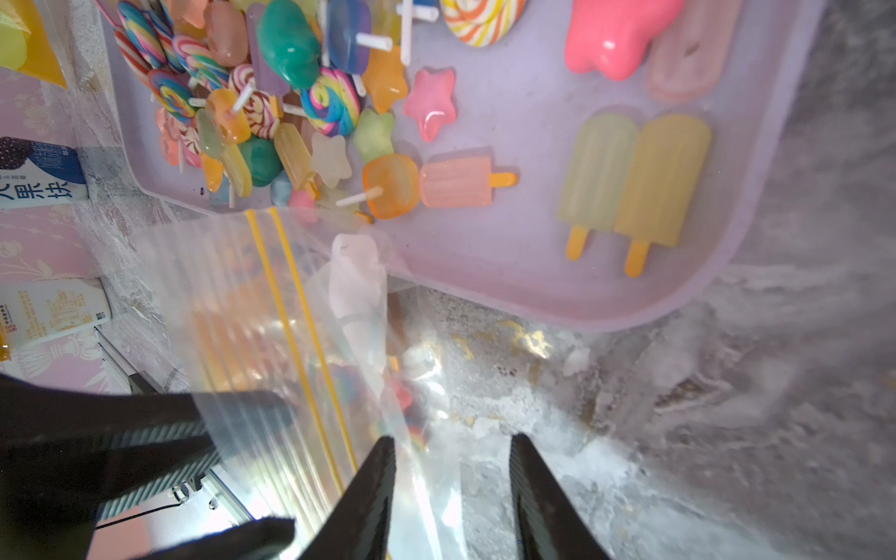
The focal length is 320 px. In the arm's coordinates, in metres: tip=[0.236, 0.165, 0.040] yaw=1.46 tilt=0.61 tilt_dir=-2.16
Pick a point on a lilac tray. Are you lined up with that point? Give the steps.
Lilac tray: at (490, 253)
Spot straight below the gripper: (495, 399)
Error right in the picture ≈ -0.002 m
Error up in the picture ≈ 0.054 m
Picture right, in the arm's axes = (cos(yaw), sin(yaw)) = (cos(1.46), sin(1.46)) = (0.111, 0.994)
Picture up, in the arm's axes = (-sin(yaw), cos(yaw)) = (-0.994, 0.111)
Move = error right × picture right + error up × picture up = -0.002 × (0.111, 0.994) + 0.054 × (-0.994, 0.111) = (-0.054, 0.004) m
Goal = tip + move = (0.236, 0.165) + (-0.054, 0.004) = (0.182, 0.169) m
Distance to move = √((-0.054)² + 0.004²) = 0.054 m
Lined up (within 0.02 m)? 0.054 ≥ 0.02, so no
